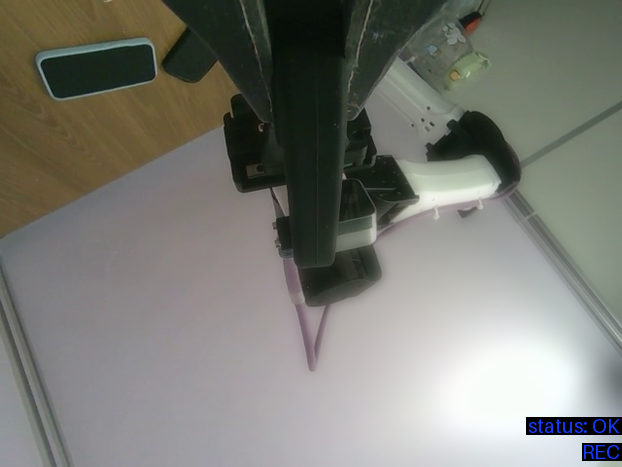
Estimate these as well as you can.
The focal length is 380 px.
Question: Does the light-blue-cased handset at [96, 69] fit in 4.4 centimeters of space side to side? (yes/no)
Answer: No.

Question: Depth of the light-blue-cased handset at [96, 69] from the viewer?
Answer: 53.3 centimeters.

